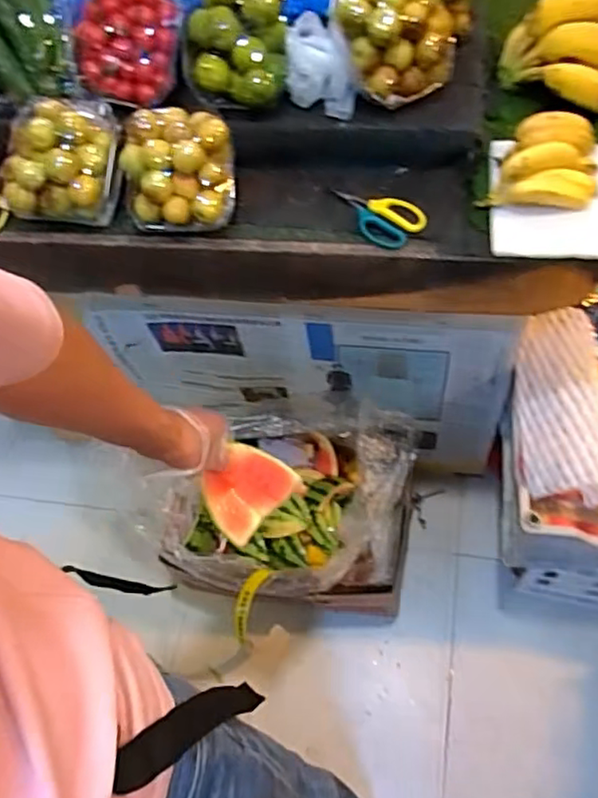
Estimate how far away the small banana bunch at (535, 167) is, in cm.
73.9
